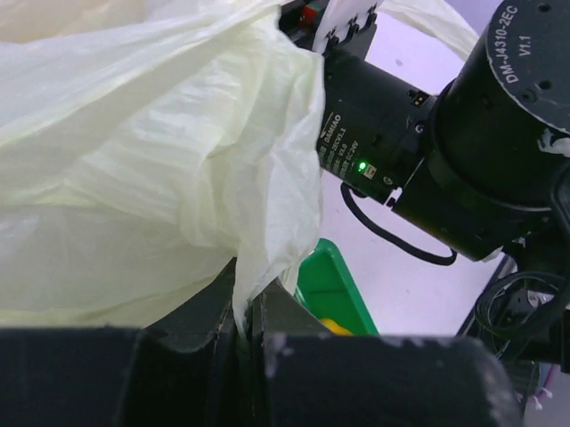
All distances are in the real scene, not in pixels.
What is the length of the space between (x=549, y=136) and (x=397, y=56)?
46.3cm

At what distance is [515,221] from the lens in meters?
0.152

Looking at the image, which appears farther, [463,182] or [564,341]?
[564,341]

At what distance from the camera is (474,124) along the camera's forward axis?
121 mm

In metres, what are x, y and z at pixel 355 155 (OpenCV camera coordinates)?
(0.033, -0.027, 0.181)

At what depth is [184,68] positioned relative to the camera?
175 millimetres

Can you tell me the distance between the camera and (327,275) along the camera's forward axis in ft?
1.062

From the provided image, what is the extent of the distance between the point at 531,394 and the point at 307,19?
61.2cm

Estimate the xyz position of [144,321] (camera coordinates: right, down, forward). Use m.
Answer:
(-0.068, 0.052, 0.181)

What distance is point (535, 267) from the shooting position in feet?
0.588

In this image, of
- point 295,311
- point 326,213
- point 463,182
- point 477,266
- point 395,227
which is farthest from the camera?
point 477,266

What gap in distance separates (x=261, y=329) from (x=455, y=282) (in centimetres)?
48.6

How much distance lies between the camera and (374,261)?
426 millimetres

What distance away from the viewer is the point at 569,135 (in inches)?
3.77

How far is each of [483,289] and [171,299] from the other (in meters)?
0.481

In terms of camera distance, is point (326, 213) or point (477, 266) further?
point (477, 266)

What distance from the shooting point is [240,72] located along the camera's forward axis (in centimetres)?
16.4
